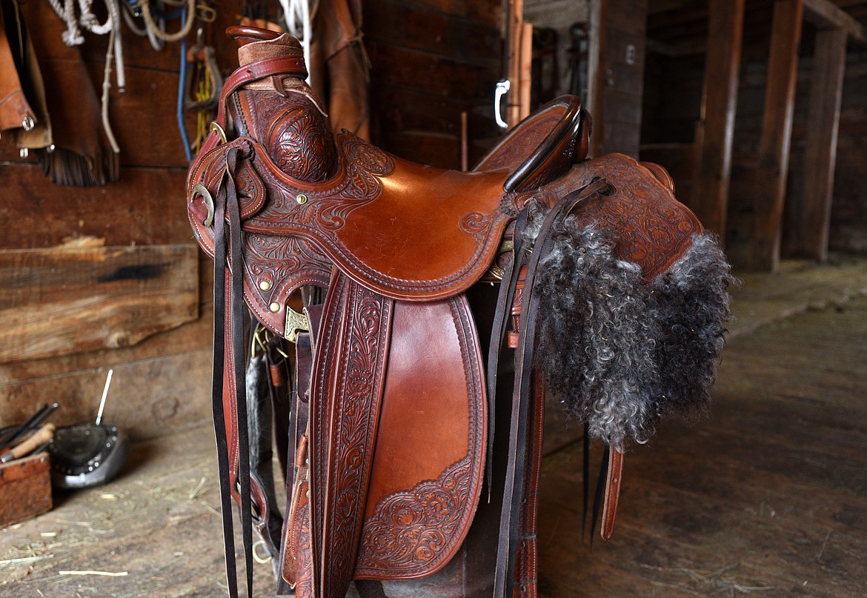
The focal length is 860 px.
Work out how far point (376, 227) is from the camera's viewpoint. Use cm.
118.0
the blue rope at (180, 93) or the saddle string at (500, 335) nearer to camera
saddle string
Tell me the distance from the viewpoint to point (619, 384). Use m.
1.089
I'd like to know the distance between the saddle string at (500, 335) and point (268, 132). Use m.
0.422
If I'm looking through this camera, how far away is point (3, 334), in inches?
68.8
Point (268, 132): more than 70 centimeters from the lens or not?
Yes
